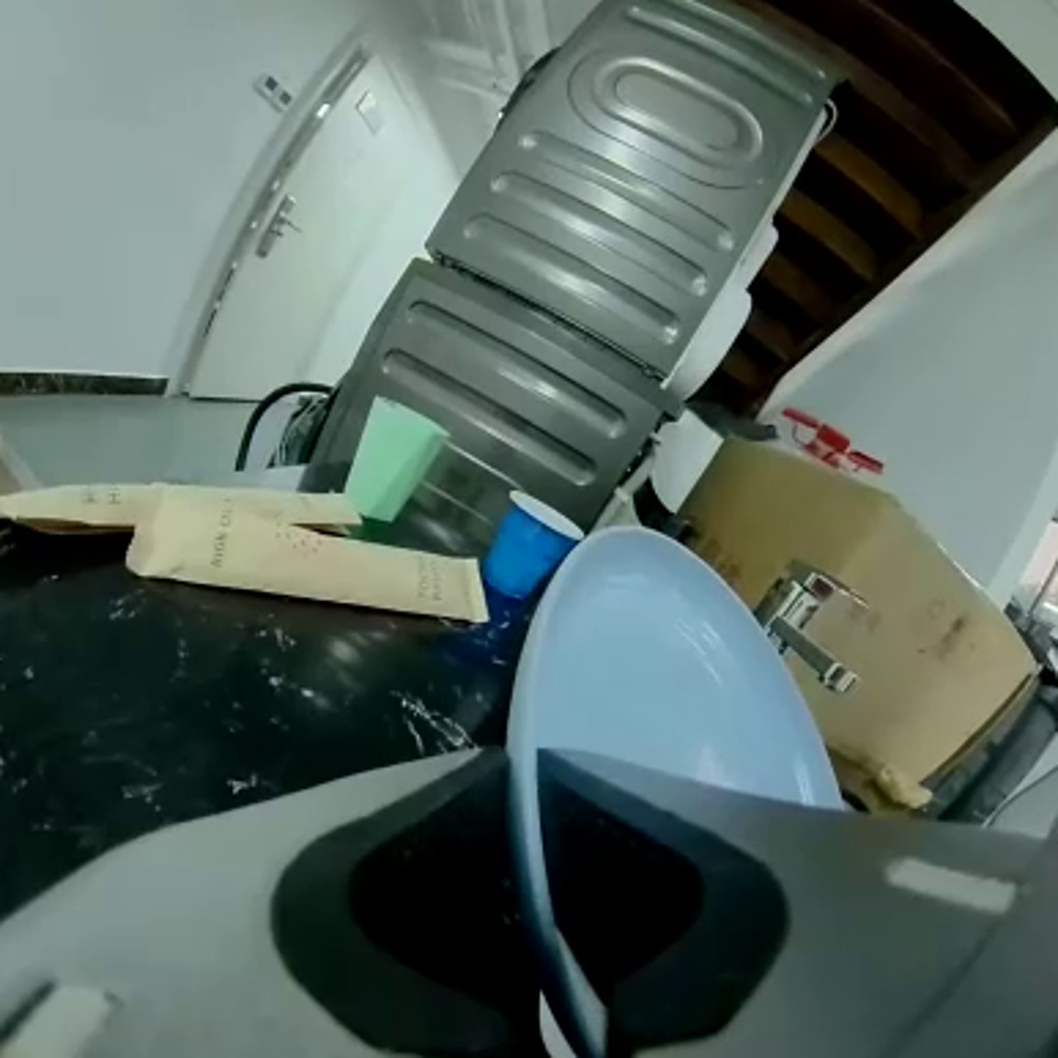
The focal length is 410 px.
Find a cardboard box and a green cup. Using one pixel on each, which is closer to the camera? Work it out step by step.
Cardboard box: pixel (872, 546), depth ≈ 38.0 cm
Green cup: pixel (398, 445), depth ≈ 31.8 cm
Comparison: 31.8 < 38.0
Closer to the camera: green cup
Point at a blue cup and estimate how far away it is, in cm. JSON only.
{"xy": [538, 538], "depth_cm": 33.6}
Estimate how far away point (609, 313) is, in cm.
59.1
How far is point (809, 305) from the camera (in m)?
1.392
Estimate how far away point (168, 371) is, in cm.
156.4
